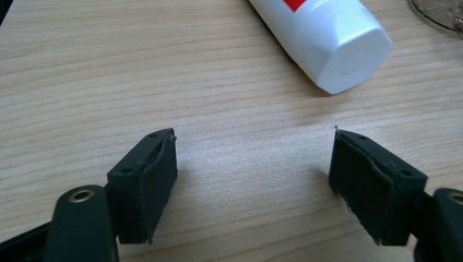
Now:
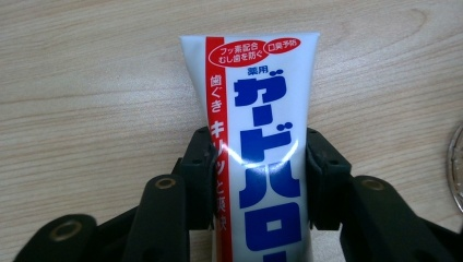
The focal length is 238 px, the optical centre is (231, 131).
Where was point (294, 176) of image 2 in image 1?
out of view
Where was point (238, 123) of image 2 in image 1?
out of view
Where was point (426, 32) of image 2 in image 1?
out of view
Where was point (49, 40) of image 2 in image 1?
out of view
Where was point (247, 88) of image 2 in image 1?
out of view
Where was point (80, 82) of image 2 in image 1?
out of view
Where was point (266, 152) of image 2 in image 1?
out of view
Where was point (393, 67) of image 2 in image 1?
out of view
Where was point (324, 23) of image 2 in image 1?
out of view
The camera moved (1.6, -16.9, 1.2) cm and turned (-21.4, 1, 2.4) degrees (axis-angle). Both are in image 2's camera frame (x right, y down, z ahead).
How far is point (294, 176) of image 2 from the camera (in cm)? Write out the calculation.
In image 1: out of view, so can't triangulate
Estimated depth: about 8.1 cm
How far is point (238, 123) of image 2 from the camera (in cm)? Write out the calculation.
In image 1: out of view, so can't triangulate
Estimated depth: about 8.2 cm
